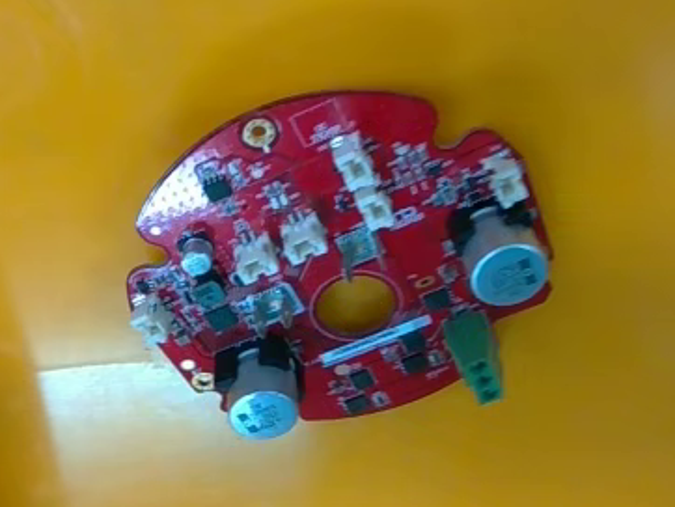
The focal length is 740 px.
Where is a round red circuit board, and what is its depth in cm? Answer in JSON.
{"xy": [340, 276], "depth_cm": 16.4}
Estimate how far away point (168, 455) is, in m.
0.201
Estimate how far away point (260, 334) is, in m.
0.171
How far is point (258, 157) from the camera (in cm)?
15.0
